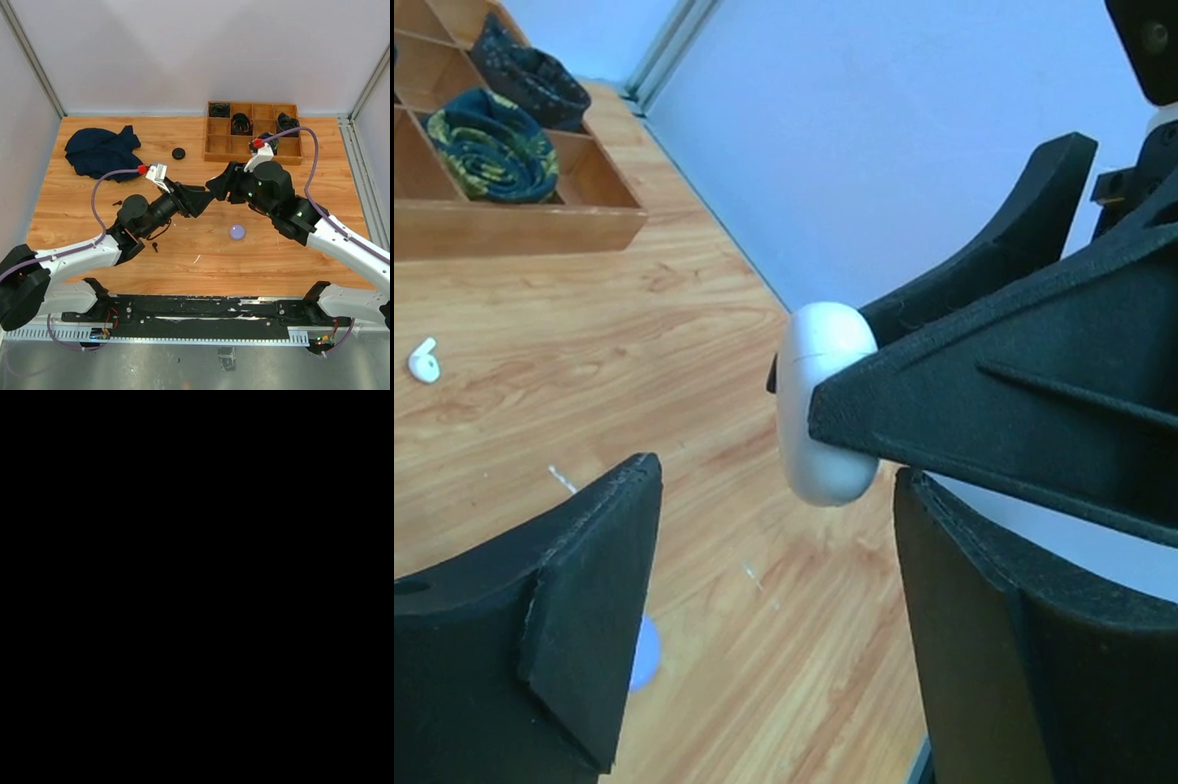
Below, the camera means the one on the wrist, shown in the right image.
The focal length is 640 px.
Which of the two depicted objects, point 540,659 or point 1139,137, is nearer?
point 540,659

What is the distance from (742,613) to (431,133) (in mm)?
378

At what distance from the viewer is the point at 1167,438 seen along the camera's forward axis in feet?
0.44

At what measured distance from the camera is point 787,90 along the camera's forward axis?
0.75 metres

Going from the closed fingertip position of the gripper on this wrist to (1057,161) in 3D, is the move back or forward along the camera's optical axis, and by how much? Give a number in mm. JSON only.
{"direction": "forward", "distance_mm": 41}

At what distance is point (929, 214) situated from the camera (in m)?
0.71

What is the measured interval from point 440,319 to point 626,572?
34.7 centimetres

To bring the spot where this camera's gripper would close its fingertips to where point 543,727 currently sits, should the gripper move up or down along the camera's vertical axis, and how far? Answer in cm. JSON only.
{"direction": "down", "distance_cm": 2.2}

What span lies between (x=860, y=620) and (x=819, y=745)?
0.11 meters

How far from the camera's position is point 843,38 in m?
0.71

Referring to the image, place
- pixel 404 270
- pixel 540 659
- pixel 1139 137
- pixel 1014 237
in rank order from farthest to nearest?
pixel 1139 137, pixel 404 270, pixel 1014 237, pixel 540 659

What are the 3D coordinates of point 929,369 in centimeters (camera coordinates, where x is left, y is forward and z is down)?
(-2.8, 12.6, -0.4)

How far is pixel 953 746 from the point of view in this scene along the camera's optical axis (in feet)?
0.31

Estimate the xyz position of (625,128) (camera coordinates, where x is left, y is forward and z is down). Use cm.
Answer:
(18.2, 71.6, -29.7)

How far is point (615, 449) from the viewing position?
0.43 meters

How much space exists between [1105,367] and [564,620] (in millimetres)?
112

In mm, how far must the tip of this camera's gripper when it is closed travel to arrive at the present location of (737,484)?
351

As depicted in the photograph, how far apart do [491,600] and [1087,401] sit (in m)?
0.11

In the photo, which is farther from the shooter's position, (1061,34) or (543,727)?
(1061,34)

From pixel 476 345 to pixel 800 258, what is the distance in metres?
0.47

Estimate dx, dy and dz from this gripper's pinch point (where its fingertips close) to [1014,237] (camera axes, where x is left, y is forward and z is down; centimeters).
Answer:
(-7.0, 4.0, -6.5)

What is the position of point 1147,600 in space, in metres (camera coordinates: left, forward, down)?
(-0.043, 0.075, 0.024)

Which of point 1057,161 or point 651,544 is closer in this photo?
point 651,544

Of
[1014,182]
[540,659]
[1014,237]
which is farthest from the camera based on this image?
[1014,182]

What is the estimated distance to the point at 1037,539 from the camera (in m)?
0.75

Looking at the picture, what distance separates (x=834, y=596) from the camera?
1.616ft

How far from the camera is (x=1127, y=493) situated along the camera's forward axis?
13.7 centimetres
